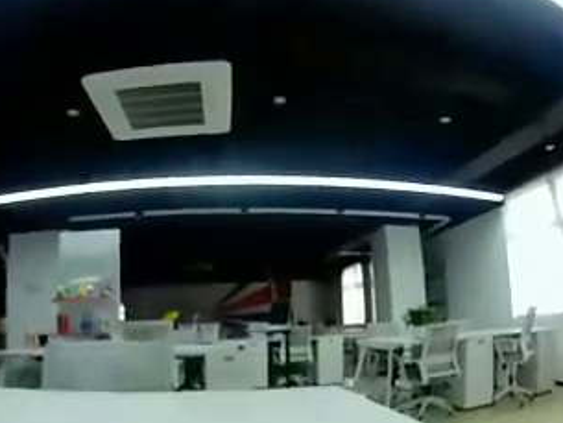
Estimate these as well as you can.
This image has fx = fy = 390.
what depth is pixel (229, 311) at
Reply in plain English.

Estimated at 4.94 m.

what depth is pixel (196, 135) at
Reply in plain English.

Estimated at 3.33 m.

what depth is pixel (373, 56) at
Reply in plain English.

Estimated at 2.51 m.

